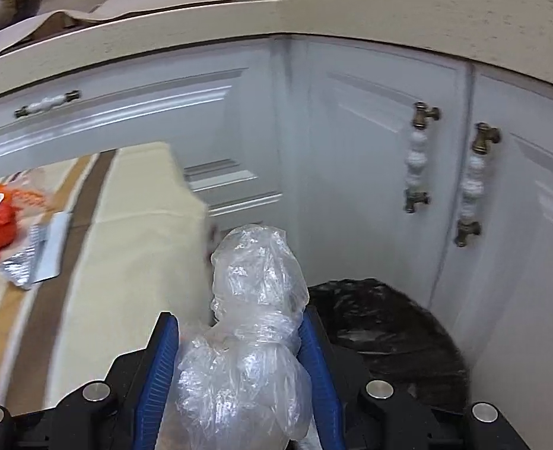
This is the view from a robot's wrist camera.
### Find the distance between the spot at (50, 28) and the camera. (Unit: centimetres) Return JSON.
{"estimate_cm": 48.1}

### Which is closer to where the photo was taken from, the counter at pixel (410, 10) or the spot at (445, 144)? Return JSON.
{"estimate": "counter at pixel (410, 10)"}

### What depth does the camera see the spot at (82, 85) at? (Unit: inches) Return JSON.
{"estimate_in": 19.4}

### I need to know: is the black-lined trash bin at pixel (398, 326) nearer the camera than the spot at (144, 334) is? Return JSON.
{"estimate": false}

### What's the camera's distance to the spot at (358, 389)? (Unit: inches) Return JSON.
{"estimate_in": 3.2}

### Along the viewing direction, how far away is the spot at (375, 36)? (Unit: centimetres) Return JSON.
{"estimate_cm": 33.8}

